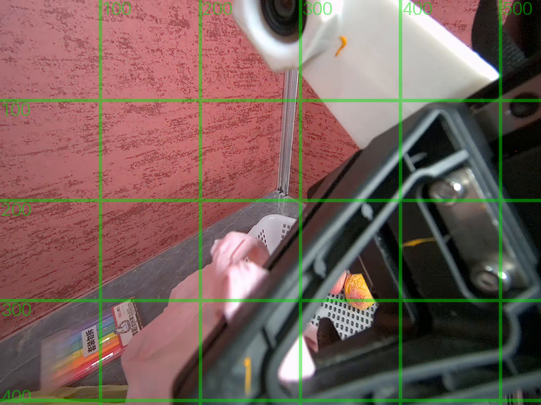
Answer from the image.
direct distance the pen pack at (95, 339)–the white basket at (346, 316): 0.450 meters
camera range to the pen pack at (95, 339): 0.407 meters
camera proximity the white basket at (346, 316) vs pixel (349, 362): pixel (349, 362)
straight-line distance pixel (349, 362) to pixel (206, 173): 0.619 meters
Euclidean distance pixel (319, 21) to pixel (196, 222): 0.647 meters
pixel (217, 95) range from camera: 0.574 meters
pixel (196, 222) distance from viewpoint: 0.669 meters
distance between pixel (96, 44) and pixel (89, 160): 0.177 meters
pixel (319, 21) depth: 0.072 meters
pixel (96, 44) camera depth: 0.379 meters
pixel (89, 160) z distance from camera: 0.429 meters
